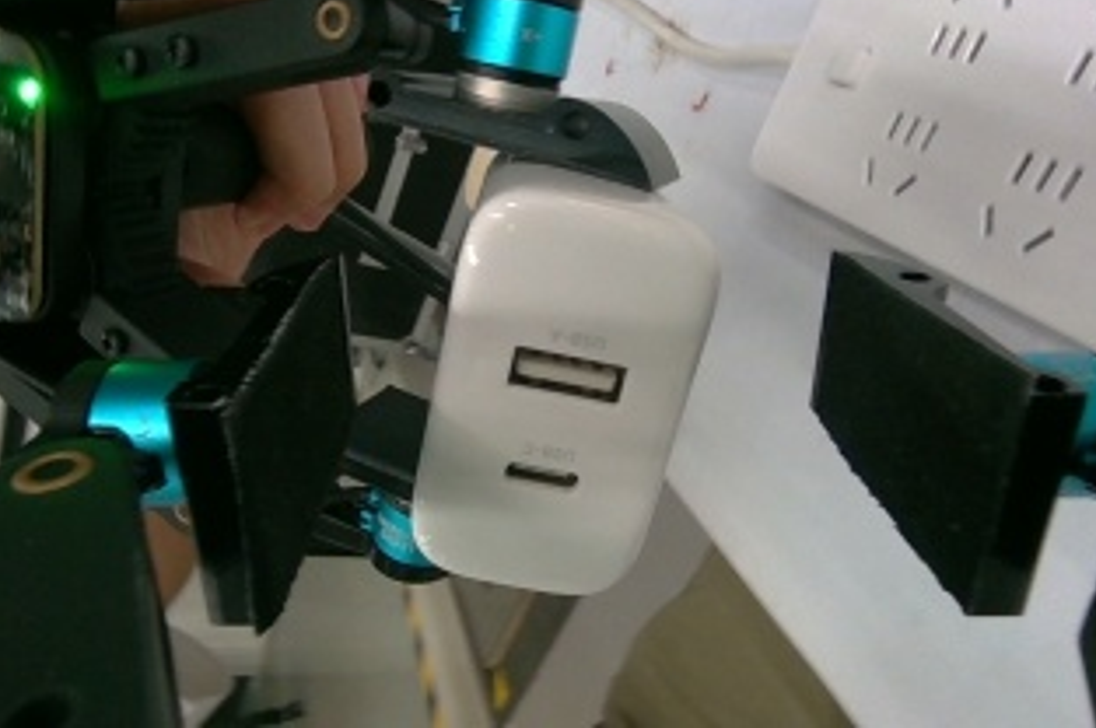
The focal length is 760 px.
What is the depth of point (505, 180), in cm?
11.3
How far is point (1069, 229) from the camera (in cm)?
17.3
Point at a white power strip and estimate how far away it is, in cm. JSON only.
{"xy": [1013, 113], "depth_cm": 18.9}
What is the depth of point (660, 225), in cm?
10.7
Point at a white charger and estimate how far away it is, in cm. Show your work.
Location: (586, 271)
Opposite edges: (504, 583), (613, 184)
Apparent size = √((613 - 504)² + (583 - 184)²) = 414 px
Real size ≈ 6.3 cm
Depth = focal length · real size / apparent size = 760 · 6.3 / 414 = 11.6 cm
